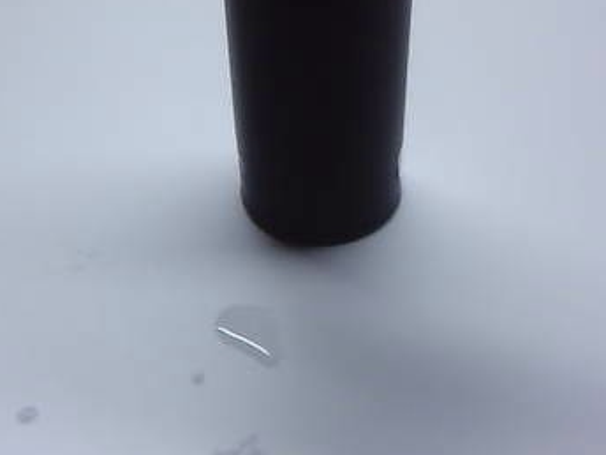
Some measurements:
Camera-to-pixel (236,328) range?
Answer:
around 27.5cm
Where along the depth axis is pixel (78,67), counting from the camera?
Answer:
around 40.9cm
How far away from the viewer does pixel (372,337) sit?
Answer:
around 27.1cm
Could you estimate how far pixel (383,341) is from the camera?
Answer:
around 27.0cm
